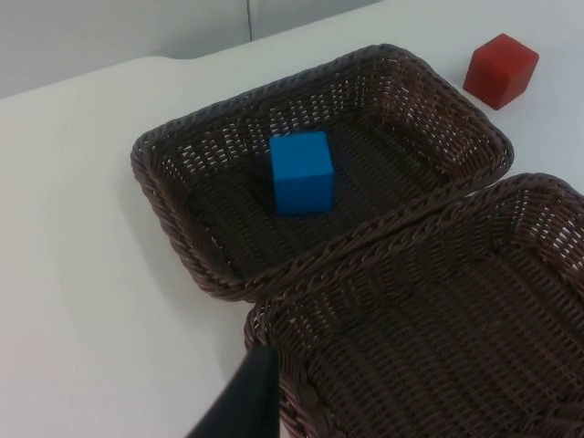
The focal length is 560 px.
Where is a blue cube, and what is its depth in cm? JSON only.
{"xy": [301, 157], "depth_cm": 47.1}
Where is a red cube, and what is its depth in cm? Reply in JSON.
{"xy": [504, 64], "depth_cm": 57.2}
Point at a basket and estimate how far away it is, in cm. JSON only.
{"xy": [412, 146], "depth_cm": 55.1}
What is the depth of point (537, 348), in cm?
43.3
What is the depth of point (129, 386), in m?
0.43
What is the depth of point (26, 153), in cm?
56.9
